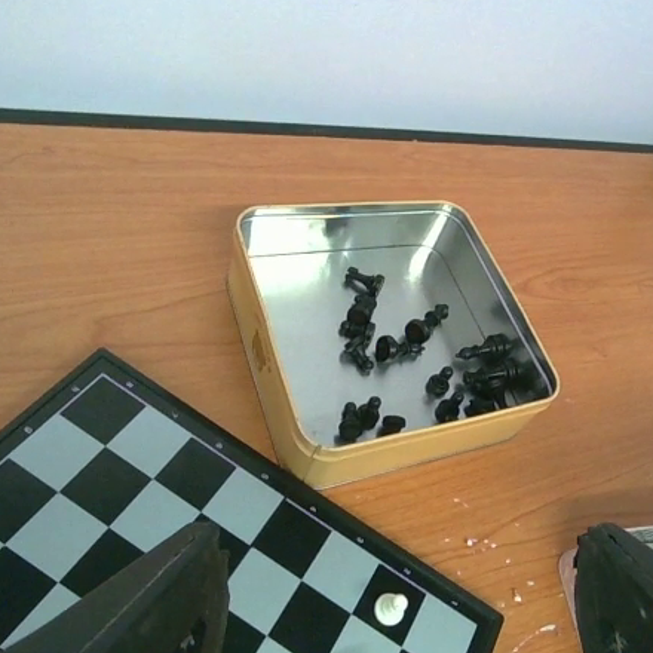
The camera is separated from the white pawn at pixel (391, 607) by 30 cm.
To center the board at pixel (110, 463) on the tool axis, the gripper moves 15 cm left and 11 cm down.
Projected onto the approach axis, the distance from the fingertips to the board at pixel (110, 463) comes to 18 cm.
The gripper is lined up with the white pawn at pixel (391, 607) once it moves 0 cm left and 18 cm down.
